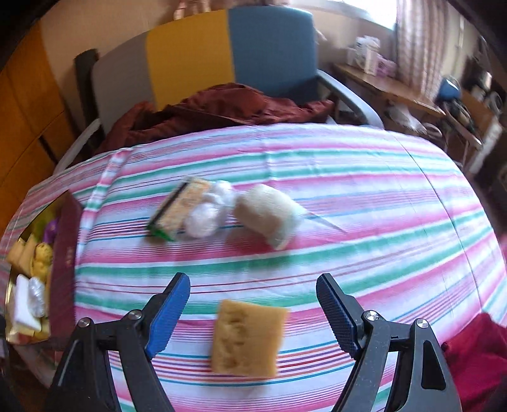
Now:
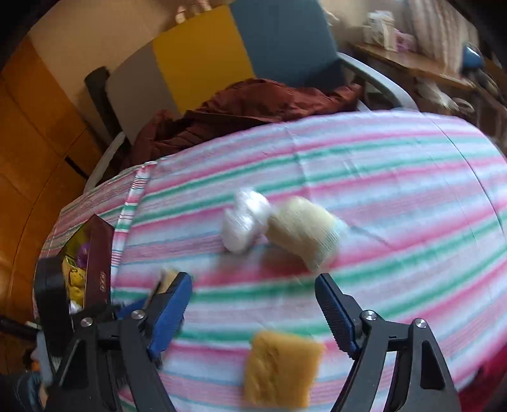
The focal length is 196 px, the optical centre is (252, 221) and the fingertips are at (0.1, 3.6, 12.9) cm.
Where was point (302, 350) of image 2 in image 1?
[267, 321]
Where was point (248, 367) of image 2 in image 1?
[215, 338]
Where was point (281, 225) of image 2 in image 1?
[248, 206]
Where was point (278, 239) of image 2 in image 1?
[244, 219]
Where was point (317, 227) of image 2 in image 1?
[281, 209]
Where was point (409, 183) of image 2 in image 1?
[366, 185]
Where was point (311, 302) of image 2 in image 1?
[272, 276]
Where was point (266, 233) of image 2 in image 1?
[233, 213]
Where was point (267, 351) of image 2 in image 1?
[233, 322]
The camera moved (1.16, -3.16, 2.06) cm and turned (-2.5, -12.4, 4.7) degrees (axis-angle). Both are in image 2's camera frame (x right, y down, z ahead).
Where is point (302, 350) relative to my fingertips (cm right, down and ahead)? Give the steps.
In image 1: (267, 321)
Lens distortion: too large to triangulate
Depth ≈ 12.1 cm
Right of the camera ≈ 3.8 cm
Down from the camera ≈ 9.7 cm
From the fingertips = (right, down, depth) − fingertips = (3.8, 9.7, 12.1) − (0.1, 3.6, 12.9) = (3.7, 6.1, -0.8) cm
Between the fingers? no
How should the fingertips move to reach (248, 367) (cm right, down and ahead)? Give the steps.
In image 1: (215, 338)
Lens distortion: too large to triangulate
Depth ≈ 12.9 cm
Right of the camera ≈ -0.4 cm
Down from the camera ≈ 12.0 cm
From the fingertips = (right, down, depth) − fingertips = (-0.4, 12.0, 12.9) − (0.1, 3.6, 12.9) = (-0.5, 8.4, 0.0) cm
Between the fingers? no
